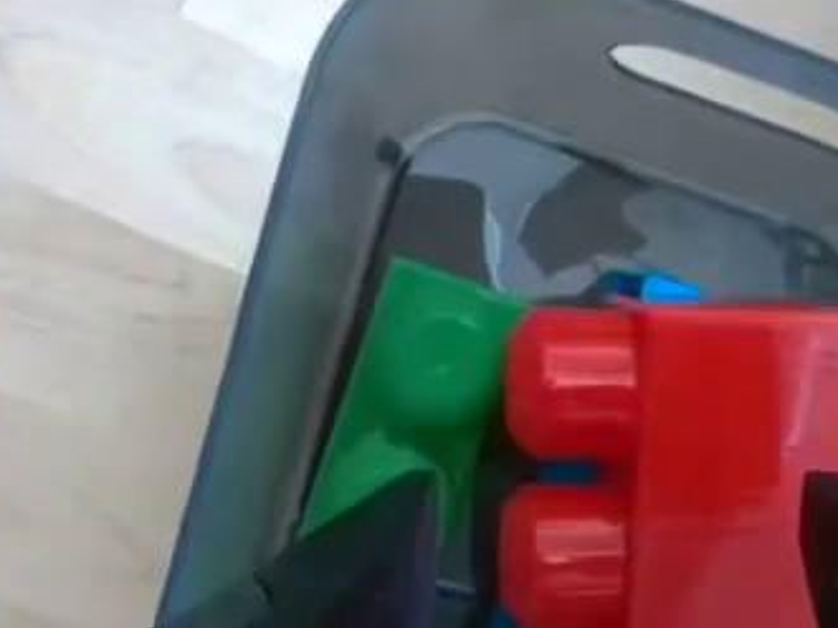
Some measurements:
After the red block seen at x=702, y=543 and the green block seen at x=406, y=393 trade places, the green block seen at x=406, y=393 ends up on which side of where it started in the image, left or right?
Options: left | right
right
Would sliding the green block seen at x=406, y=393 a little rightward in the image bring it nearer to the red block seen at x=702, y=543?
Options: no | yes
yes
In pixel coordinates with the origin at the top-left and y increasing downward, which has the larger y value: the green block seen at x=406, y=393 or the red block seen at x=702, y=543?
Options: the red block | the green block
the red block
